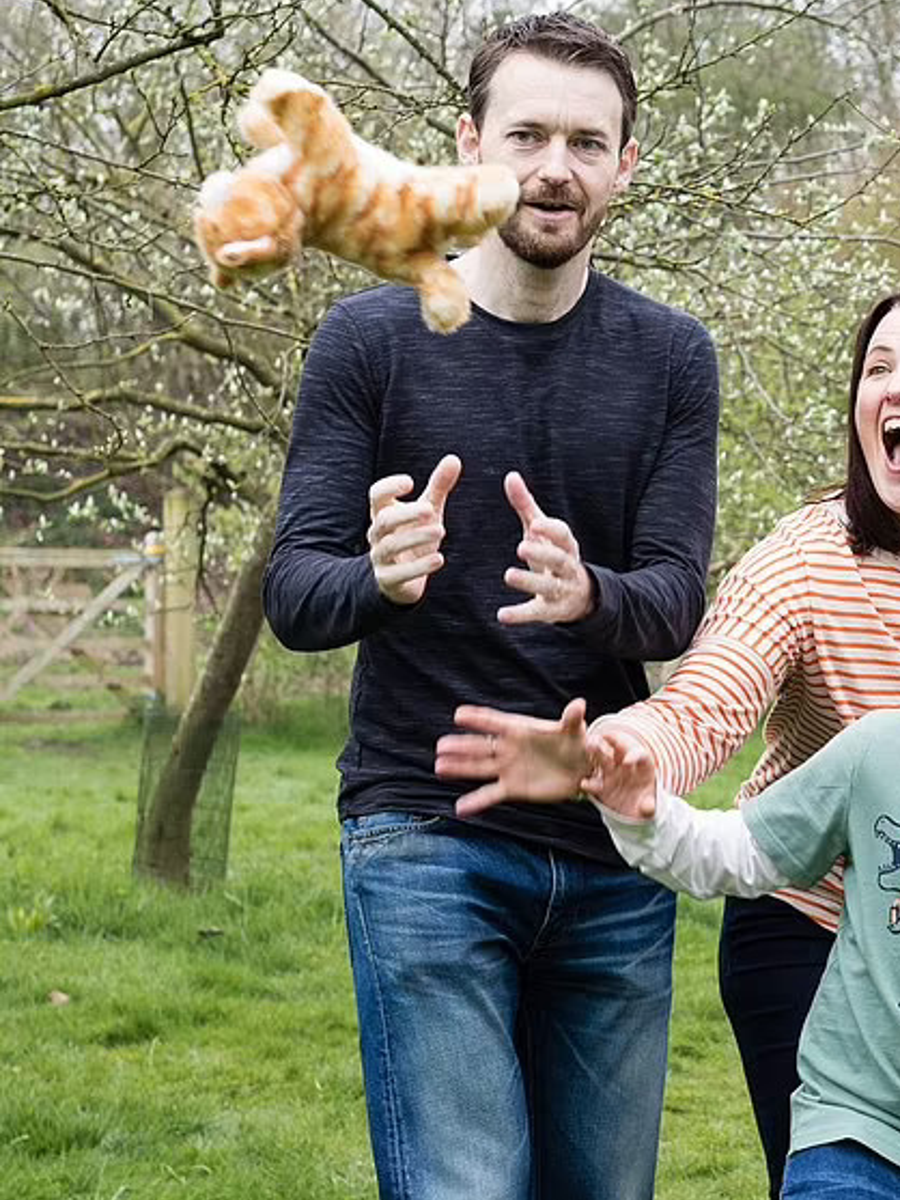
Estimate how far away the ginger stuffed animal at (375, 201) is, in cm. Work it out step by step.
Endpoints: (199, 193), (469, 318)
Physical span ≈ 29.9 cm
Apparent span = √((469 - 199)² + (318 - 193)²) = 298 px
Focal length ≈ 2080 px
Distance = focal length × physical span / apparent span = 2080 × 29.9 / 298 = 208.7 cm
